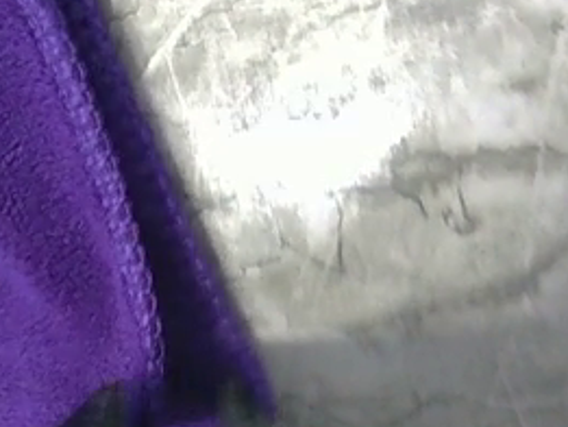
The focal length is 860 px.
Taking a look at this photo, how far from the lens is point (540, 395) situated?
0.12 metres

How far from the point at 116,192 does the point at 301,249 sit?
0.03 m

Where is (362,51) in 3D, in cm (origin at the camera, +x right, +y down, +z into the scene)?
(1.0, -2.0, 11.4)

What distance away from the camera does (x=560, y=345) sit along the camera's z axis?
0.12 metres

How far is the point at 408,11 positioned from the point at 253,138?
30 mm

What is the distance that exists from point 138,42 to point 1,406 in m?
0.09

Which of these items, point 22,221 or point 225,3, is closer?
point 225,3

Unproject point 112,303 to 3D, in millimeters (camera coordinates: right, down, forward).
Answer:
(-30, 16, 146)

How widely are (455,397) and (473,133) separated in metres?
0.04

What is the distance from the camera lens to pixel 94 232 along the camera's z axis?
14.1cm

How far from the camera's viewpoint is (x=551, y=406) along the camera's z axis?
11.9 centimetres

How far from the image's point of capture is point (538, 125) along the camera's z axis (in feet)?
0.35

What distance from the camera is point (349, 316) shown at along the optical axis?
0.13m

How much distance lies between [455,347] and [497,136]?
32 mm

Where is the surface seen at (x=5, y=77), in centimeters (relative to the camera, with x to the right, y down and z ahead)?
(-4.5, -2.2, 13.7)

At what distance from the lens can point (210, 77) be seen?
127 mm

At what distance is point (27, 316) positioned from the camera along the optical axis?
0.520 ft

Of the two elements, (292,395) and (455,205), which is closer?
(455,205)

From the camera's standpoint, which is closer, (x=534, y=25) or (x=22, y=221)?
(x=534, y=25)

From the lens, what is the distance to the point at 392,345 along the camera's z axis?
12.9 cm

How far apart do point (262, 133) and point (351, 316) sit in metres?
0.03
